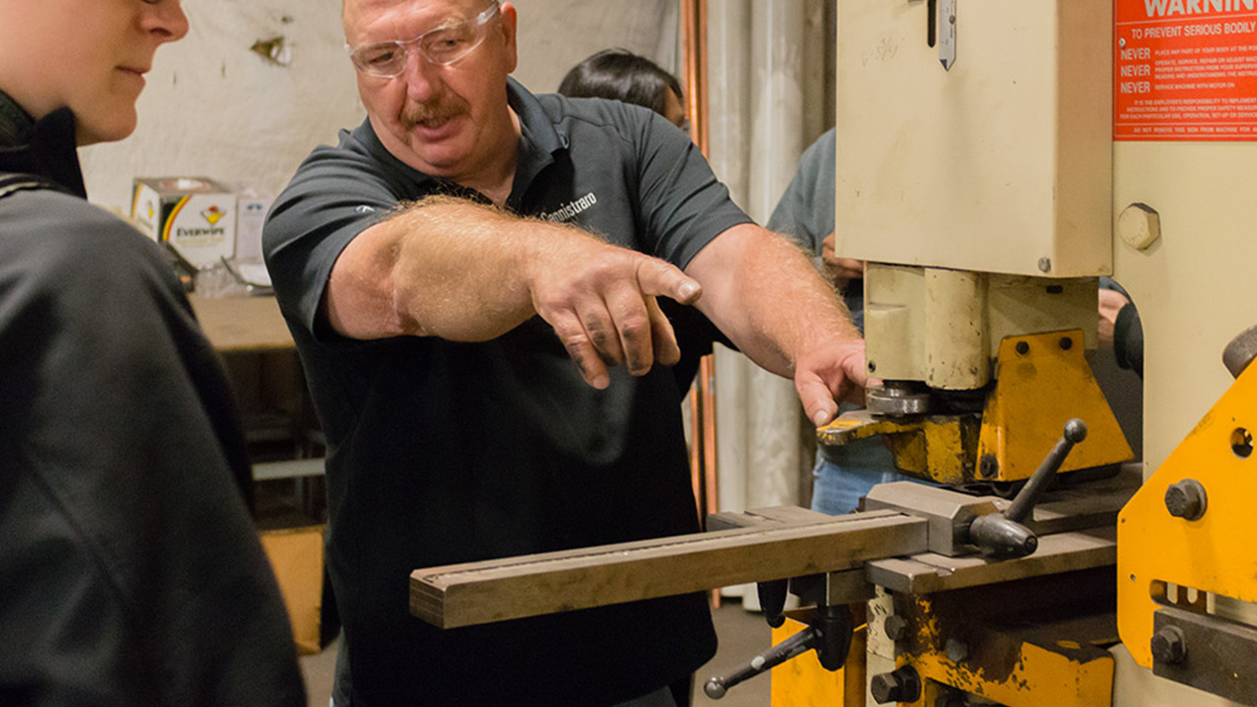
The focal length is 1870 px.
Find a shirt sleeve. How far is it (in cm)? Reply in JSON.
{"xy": [321, 226], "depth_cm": 158.4}
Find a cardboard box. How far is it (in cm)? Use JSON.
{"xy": [300, 579], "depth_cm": 293.7}
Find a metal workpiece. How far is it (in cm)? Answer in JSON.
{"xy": [658, 566], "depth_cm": 129.6}
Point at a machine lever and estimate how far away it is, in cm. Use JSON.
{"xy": [808, 638], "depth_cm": 143.7}
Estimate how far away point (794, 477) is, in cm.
315.7
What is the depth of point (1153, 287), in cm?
137.3
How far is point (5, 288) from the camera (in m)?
0.99
